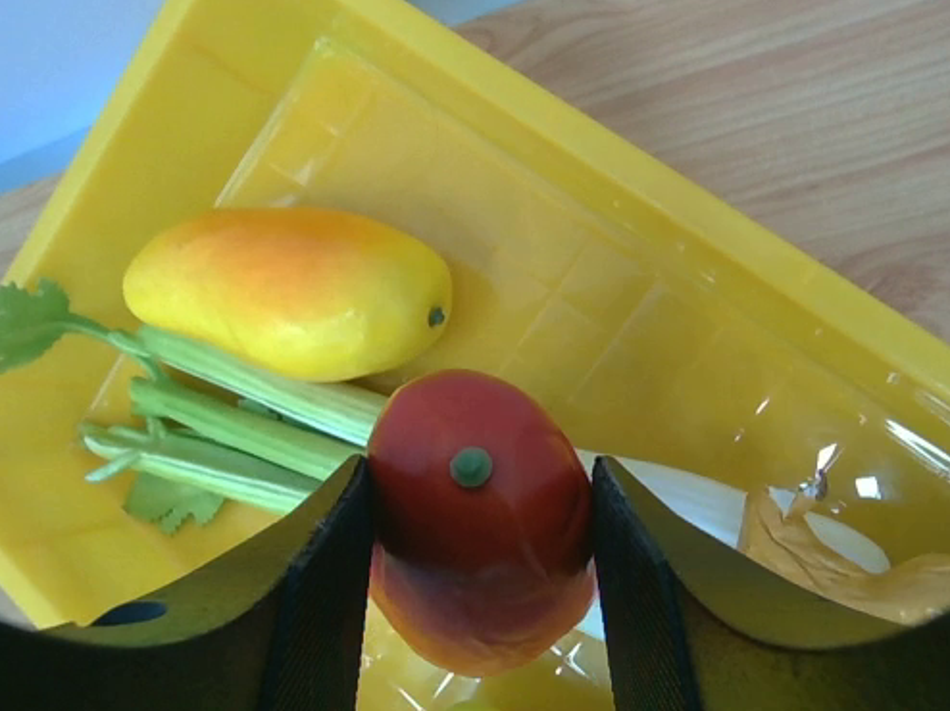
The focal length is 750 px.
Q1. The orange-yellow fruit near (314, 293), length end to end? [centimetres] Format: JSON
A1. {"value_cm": 10.6}

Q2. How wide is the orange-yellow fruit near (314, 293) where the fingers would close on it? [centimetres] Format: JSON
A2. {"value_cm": 5.6}

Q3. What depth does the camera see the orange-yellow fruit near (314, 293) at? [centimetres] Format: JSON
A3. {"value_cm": 23.9}

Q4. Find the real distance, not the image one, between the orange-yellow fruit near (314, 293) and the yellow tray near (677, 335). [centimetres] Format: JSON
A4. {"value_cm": 12.3}

